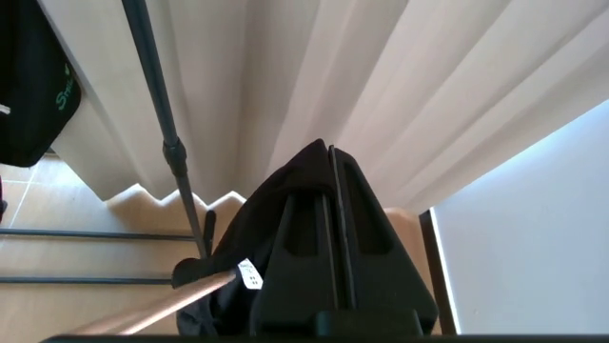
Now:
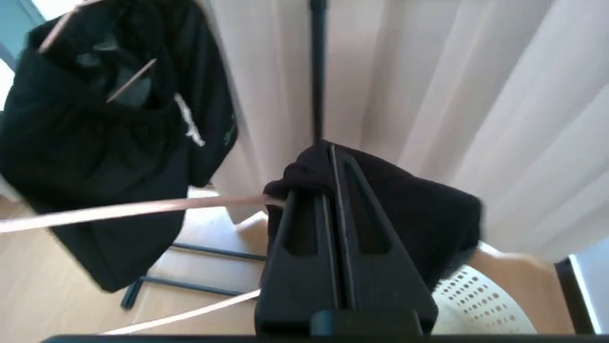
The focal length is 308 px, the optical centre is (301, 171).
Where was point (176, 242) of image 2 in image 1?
[20, 229]
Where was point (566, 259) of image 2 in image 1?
[427, 211]
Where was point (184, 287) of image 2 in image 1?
[38, 282]
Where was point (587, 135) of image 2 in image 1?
[449, 106]
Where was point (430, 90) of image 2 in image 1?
[310, 53]
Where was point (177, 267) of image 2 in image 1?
[24, 259]
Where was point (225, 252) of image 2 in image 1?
[98, 234]
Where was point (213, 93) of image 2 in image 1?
[22, 39]
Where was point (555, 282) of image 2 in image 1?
[418, 231]
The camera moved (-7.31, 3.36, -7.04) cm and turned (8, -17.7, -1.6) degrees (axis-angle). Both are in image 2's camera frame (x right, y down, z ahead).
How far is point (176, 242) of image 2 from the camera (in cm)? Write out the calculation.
In image 1: (20, 229)
Lens distortion: small
Corrected for the turn = (20, 229) rotated by (-8, 17.7, 1.6) degrees = (152, 254)
Disparity in x = 152 - 176 = -24 px
Pixels from centre = 152 - 301 = -149 px
Depth = (focal length · move right - pixels from centre · move ahead) / disparity = (308 · (-7.31) - (-149) · (-7.04)) / (-24) = (-2251.48 - 1048.96) / (-24) = -3300.44 / (-24) = 137.5 cm
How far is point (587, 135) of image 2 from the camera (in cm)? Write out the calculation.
In image 1: (449, 106)
Lens distortion: too large to triangulate
Estimated depth ≈ 76.7 cm
